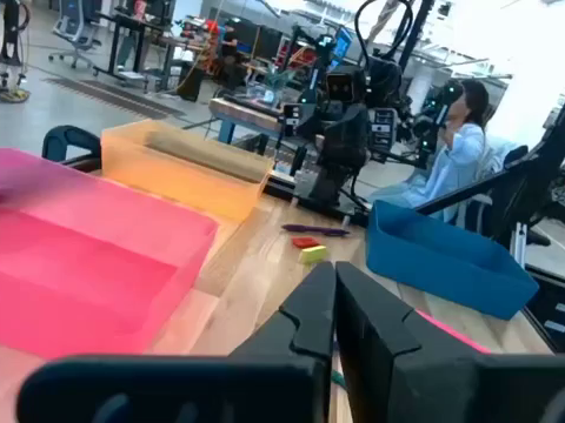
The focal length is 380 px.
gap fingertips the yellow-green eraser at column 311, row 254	43.8 cm
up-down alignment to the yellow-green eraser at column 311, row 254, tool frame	18.4 cm down
